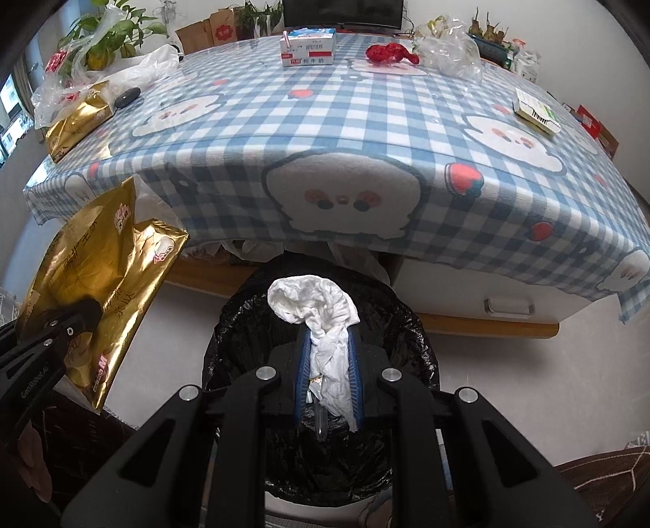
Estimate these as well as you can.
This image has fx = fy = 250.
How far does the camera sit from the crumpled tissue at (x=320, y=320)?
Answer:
Roughly 11.3 cm.
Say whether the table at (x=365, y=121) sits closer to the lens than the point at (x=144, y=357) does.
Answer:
yep
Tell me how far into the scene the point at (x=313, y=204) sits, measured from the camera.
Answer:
It's roughly 17.0 cm from the lens.
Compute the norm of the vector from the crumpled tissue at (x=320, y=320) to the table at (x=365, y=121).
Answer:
~13.7 cm
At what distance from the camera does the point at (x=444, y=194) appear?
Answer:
It's about 13.8 cm away.
